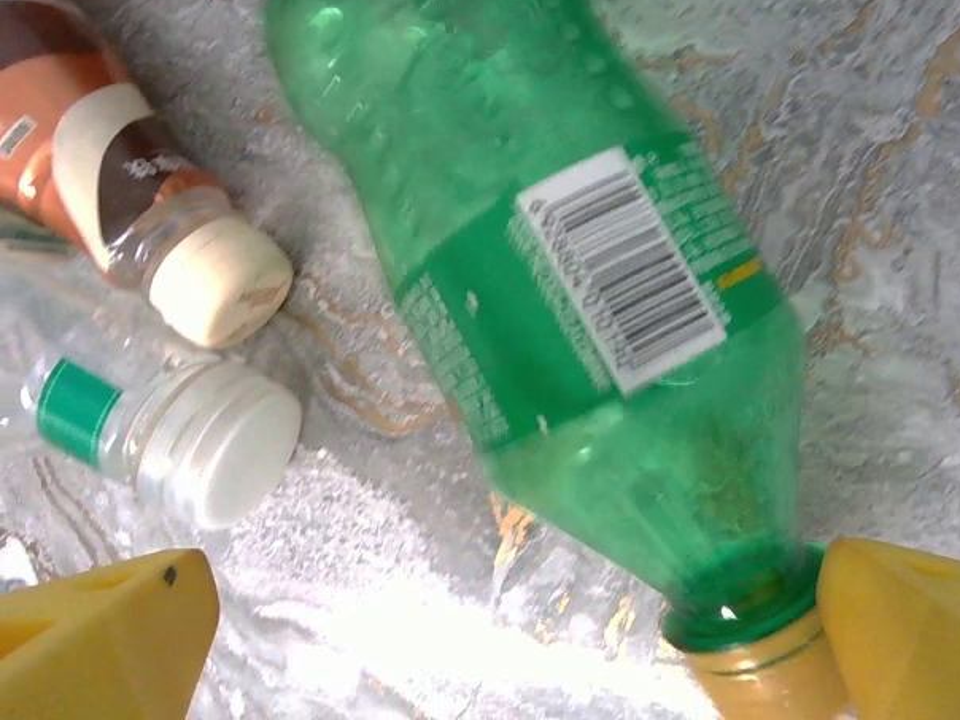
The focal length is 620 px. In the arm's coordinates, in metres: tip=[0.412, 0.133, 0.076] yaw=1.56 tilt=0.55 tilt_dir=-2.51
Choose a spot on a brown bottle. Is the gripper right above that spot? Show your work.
Brown bottle: at (135, 178)
Spot straight below the gripper: (600, 483)
Error right in the picture ≈ -0.104 m
Error up in the picture ≈ 0.075 m
Picture right, in the arm's axes = (cos(yaw), sin(yaw)) = (cos(1.56), sin(1.56)) = (0.011, 1.000)
Picture up, in the arm's axes = (-sin(yaw), cos(yaw)) = (-1.000, 0.011)
Move = error right · picture right + error up · picture up = -0.104 · (0.011, 1.000) + 0.075 · (-1.000, 0.011) = (-0.076, -0.103) m
Target = tip + move = (0.412, 0.133) + (-0.076, -0.103) = (0.336, 0.030) m
Length of the move = √((-0.076)² + (-0.103)²) = 0.128 m
Lined up (within 0.02 m)? 0.128 ≥ 0.02, so no
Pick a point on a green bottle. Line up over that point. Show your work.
Green bottle: at (557, 259)
Spot straight below the gripper: (600, 483)
Error right in the picture ≈ 0.009 m, after correcting for the viewing angle (in raw pixels, the point is left of the landing spot)
Error up in the picture ≈ 0.046 m
Picture right, in the arm's axes = (cos(yaw), sin(yaw)) = (cos(1.56), sin(1.56)) = (0.011, 1.000)
Picture up, in the arm's axes = (-sin(yaw), cos(yaw)) = (-1.000, 0.011)
Move = error right · picture right + error up · picture up = 0.009 · (0.011, 1.000) + 0.046 · (-1.000, 0.011) = (-0.046, 0.010) m
Target = tip + move = (0.412, 0.133) + (-0.046, 0.010) = (0.366, 0.143) m
Length of the move = √((-0.046)² + 0.010²) = 0.047 m
Already lined up (within 0.02 m)? 0.047 ≥ 0.02, so no
